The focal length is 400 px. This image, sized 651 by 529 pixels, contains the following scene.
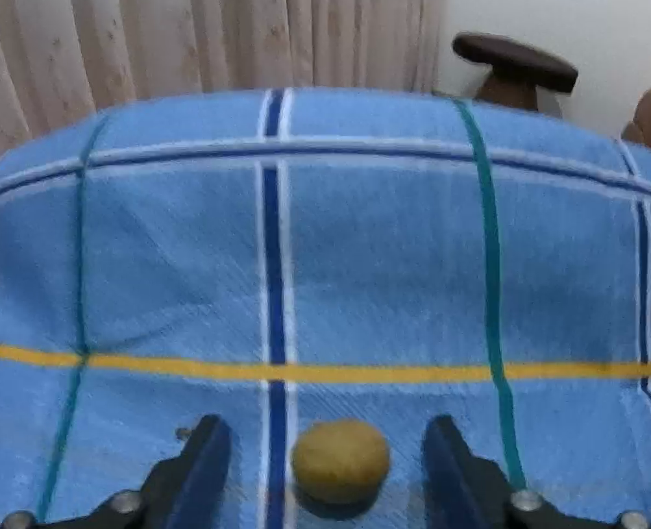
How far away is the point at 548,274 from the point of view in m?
0.133

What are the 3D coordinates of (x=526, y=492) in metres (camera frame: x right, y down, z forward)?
(0.045, 0.048, 0.068)

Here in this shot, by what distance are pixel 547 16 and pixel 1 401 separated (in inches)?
97.65

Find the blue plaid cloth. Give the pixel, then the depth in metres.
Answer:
[370, 269], 0.136 metres

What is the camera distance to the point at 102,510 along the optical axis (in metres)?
0.062

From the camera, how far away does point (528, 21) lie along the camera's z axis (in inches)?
66.82

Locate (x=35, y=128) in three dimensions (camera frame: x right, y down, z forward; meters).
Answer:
(-0.567, -0.295, 0.602)

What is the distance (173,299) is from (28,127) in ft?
2.412

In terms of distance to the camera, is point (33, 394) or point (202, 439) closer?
point (202, 439)

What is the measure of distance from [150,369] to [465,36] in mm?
1944

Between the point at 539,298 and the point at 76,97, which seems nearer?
the point at 539,298

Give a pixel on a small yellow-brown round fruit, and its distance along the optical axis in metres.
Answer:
[339,461], 0.092 metres

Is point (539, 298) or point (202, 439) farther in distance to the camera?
point (539, 298)

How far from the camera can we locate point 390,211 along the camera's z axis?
0.136 meters

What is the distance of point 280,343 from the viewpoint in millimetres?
130

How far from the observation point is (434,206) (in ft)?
0.444

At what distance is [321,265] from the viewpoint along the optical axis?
0.449ft

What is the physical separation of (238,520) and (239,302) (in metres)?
0.072

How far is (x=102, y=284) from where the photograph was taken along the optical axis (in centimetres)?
13.5
